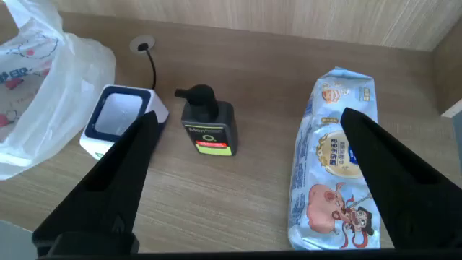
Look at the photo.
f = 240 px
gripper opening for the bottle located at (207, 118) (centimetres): 6.6
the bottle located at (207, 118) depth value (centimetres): 29.9
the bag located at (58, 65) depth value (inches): 13.5
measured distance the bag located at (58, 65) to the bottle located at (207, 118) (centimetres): 24.2
